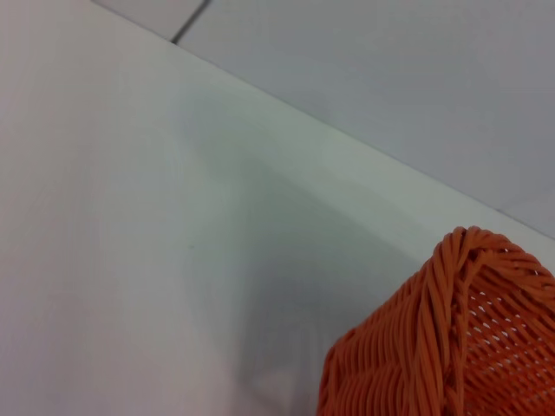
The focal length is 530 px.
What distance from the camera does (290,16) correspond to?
0.328 metres

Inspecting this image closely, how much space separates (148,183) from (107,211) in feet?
0.101

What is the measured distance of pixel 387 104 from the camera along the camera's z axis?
407 mm

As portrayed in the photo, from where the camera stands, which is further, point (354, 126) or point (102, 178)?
point (354, 126)

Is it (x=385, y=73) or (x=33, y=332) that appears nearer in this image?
(x=33, y=332)

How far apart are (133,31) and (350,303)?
8.43 inches

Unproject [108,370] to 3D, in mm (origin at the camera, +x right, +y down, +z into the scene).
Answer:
(-67, 66, 220)

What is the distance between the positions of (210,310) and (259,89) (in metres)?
0.178

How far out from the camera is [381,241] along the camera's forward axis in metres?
0.393

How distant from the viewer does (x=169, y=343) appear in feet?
0.797

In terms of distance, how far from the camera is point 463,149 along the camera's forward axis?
46.4cm

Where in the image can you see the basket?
(442,347)

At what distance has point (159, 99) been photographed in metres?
0.306

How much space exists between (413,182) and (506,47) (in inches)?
5.58

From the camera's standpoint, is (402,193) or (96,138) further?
(402,193)

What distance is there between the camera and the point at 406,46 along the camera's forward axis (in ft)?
1.166

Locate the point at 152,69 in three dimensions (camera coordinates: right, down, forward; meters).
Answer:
(-0.070, -0.083, 0.313)

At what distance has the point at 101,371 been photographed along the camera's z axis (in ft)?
0.714
